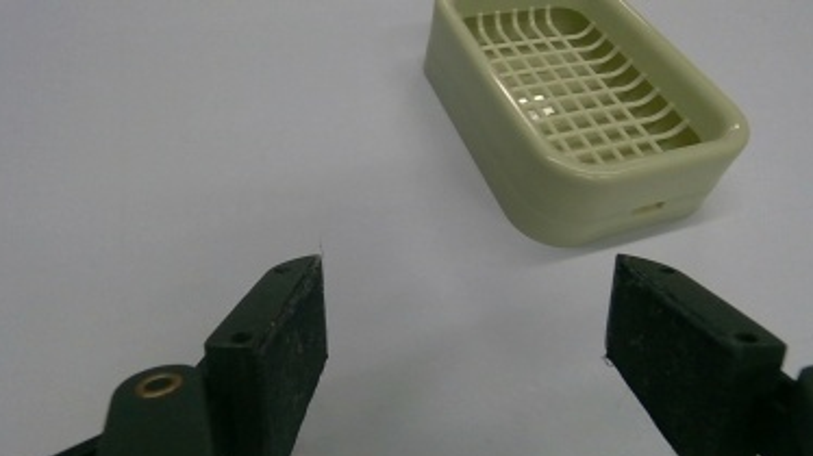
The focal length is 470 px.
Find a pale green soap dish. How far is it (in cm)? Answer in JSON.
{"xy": [605, 133], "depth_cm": 18.0}
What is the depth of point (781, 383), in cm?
6.8
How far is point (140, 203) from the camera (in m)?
0.17
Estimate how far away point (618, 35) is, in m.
0.20
